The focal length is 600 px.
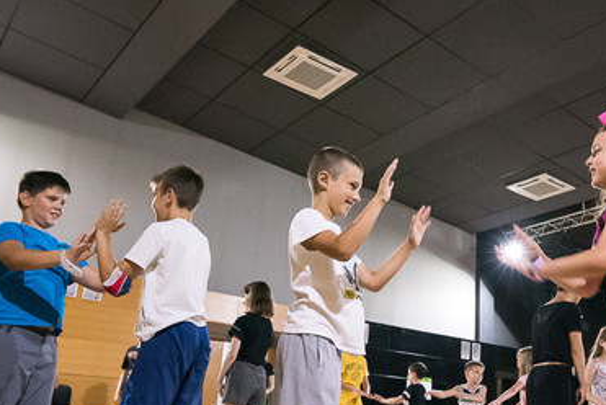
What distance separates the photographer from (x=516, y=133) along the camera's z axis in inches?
294

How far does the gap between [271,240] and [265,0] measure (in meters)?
3.87

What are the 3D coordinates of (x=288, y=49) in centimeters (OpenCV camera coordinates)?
(-11, -157, 646)

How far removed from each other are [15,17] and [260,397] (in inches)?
178

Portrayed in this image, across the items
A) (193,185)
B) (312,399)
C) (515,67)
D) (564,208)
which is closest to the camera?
(312,399)

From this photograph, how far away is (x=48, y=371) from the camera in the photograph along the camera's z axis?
2398mm

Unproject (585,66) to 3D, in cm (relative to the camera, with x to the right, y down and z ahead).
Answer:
(289, -140, 590)

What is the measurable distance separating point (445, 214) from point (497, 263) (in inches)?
69.5

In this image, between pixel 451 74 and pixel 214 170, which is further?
pixel 214 170

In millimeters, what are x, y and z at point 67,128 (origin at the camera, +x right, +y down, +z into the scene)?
(-2686, -845, 7651)

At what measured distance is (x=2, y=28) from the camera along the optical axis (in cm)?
666

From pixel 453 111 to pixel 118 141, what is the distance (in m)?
4.09

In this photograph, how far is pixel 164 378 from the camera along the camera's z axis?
2019mm

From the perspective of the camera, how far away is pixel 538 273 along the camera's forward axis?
163 centimetres

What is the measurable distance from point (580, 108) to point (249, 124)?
412 centimetres

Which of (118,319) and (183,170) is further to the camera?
(118,319)

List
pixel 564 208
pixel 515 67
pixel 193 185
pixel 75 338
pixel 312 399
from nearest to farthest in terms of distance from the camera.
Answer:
pixel 312 399 < pixel 193 185 < pixel 515 67 < pixel 75 338 < pixel 564 208

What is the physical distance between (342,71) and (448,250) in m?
5.31

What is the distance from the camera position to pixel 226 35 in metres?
6.41

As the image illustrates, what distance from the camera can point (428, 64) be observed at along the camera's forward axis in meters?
6.31

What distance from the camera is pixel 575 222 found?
9.57m

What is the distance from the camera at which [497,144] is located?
782 centimetres

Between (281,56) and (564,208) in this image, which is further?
(564,208)
